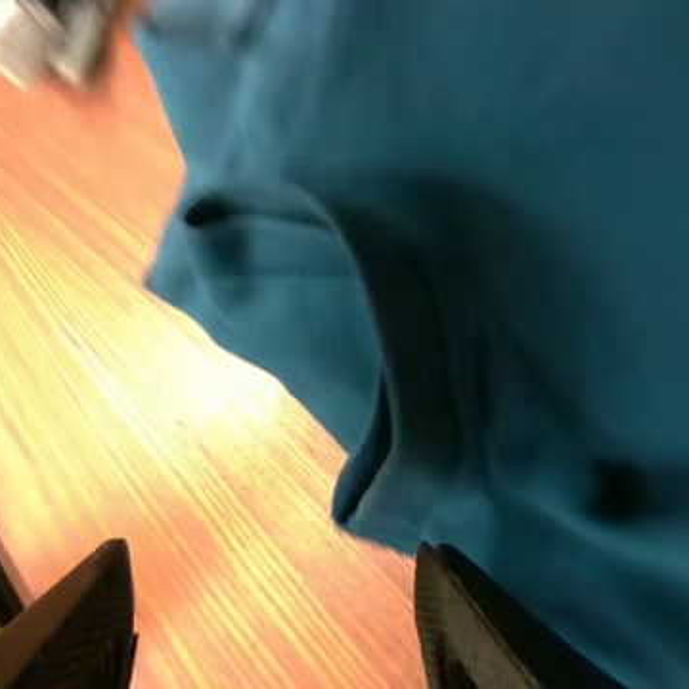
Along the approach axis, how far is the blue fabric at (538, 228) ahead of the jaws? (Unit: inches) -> Approx. 3.1 in.
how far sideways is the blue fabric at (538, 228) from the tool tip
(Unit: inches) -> From here, 2.4 in right.
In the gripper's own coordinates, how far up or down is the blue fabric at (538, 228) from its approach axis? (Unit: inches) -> It's 1.3 in up.
